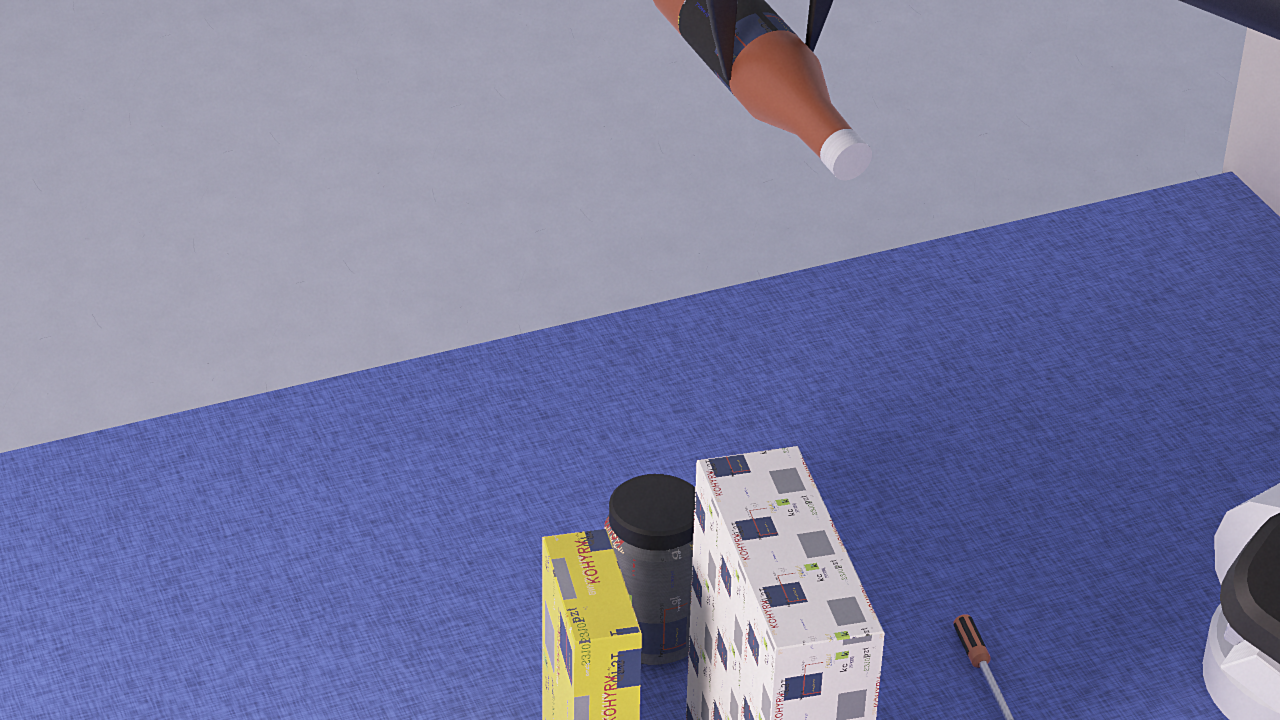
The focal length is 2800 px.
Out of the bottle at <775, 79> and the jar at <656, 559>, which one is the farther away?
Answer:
the bottle
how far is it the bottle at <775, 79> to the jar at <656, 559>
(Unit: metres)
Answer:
approx. 0.40 m
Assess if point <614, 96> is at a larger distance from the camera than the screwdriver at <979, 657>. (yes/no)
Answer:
yes
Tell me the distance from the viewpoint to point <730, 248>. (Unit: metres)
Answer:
approx. 3.54 m
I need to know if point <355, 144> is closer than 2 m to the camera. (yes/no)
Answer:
no
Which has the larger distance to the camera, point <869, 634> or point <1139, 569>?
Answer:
point <1139, 569>
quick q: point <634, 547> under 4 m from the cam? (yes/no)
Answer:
yes
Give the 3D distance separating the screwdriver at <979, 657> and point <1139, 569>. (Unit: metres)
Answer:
approx. 0.15 m
